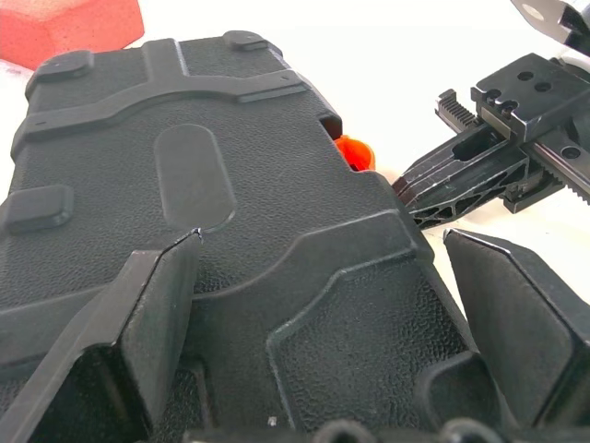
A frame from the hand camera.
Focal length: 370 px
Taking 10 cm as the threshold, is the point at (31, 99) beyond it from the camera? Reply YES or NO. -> YES
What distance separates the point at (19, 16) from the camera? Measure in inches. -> 11 in
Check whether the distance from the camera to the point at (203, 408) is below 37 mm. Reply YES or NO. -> NO
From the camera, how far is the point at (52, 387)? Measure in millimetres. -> 53 mm
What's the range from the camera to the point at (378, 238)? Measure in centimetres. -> 11 cm
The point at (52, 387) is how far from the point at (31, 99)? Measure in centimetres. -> 16 cm
